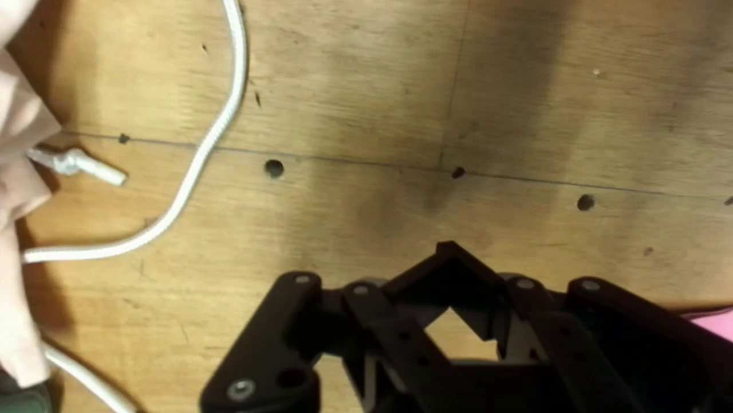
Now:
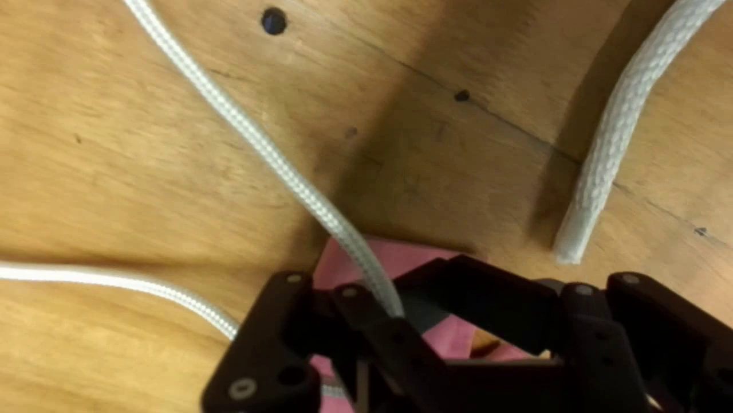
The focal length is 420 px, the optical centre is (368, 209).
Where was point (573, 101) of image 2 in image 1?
out of view
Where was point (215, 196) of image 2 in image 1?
hidden
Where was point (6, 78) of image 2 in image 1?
hidden
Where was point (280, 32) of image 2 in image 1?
[591, 209]
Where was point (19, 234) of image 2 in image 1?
hidden
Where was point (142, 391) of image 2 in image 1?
out of view
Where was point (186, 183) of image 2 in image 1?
hidden
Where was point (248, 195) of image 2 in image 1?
hidden
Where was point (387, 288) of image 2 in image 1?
on the gripper
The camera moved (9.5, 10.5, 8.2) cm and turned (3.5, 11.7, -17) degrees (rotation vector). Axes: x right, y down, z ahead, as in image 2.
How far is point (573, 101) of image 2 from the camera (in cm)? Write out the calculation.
Same point in image 1: out of view, so can't triangulate
Depth ≈ 17.7 cm
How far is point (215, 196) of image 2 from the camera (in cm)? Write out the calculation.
Same point in image 1: hidden, so can't triangulate
Depth ≈ 16.8 cm
